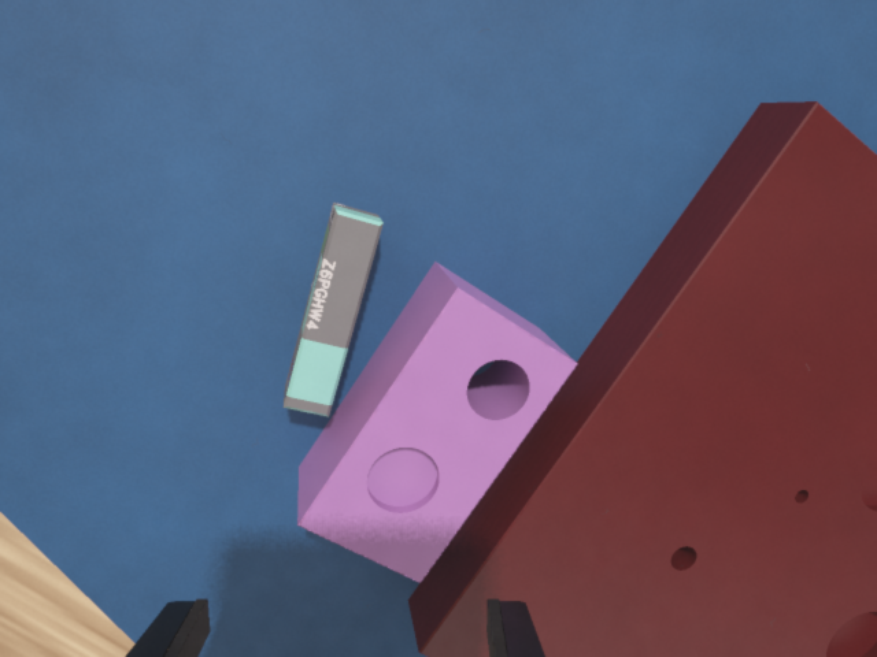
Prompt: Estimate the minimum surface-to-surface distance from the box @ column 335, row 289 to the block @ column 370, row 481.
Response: 0.5 cm

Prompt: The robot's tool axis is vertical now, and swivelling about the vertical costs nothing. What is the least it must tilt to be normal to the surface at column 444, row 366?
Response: 0°

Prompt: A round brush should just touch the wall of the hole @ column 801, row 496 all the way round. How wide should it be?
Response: 0.4 cm

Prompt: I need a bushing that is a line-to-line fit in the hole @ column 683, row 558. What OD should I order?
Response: 0.8 cm

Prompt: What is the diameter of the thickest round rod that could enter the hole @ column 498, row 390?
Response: 1.5 cm

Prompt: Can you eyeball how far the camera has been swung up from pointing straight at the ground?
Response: 20°

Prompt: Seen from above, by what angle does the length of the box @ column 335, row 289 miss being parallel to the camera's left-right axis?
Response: 73°

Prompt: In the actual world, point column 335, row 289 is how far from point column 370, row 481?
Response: 4.7 cm

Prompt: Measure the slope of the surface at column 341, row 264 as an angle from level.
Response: 0°

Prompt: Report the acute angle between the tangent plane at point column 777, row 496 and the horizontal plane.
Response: 0°

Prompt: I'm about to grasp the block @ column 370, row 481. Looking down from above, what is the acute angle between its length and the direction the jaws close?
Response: 56°

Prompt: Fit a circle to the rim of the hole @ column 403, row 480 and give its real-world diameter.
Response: 1.8 cm

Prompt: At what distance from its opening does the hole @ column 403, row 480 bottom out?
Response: 0.3 cm

